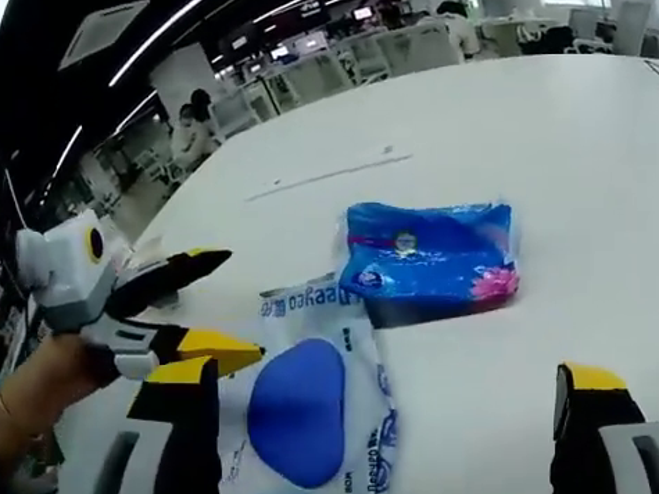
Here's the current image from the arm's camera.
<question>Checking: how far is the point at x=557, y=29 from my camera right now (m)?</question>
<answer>1.235 m</answer>
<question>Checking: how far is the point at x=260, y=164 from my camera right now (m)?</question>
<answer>0.632 m</answer>
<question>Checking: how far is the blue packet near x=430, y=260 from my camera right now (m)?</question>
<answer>0.214 m</answer>
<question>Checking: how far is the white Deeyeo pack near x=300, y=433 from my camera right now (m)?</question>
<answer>0.166 m</answer>
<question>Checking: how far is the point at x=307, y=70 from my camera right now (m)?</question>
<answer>1.699 m</answer>
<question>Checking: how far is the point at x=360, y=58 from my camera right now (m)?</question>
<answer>2.597 m</answer>
